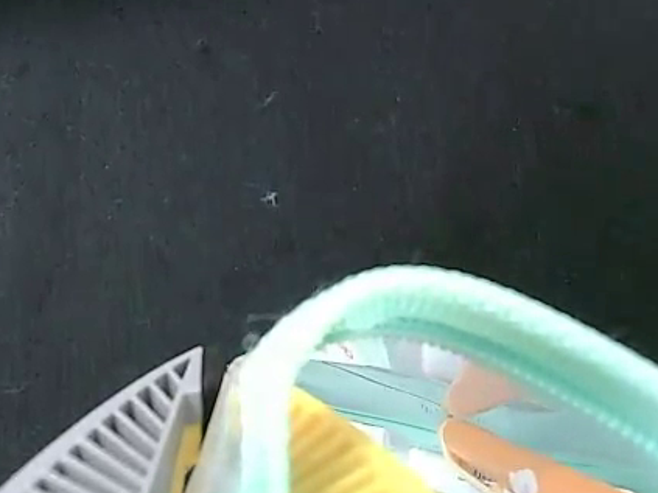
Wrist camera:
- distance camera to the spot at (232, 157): 17.8 centimeters
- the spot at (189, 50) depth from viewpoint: 17.3 centimeters
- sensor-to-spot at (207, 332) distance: 18.2 centimeters
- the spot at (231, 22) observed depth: 17.4 centimeters
